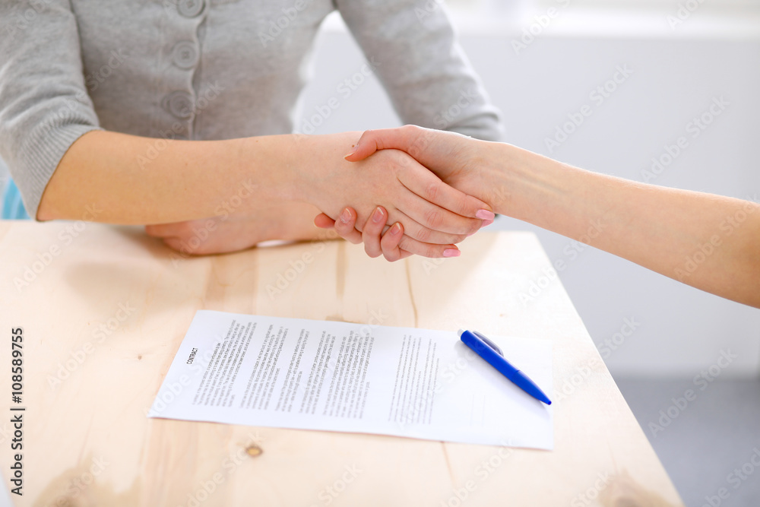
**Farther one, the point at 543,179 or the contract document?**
the point at 543,179

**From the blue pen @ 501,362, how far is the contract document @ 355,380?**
4.5 inches

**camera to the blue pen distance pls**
25.7 inches

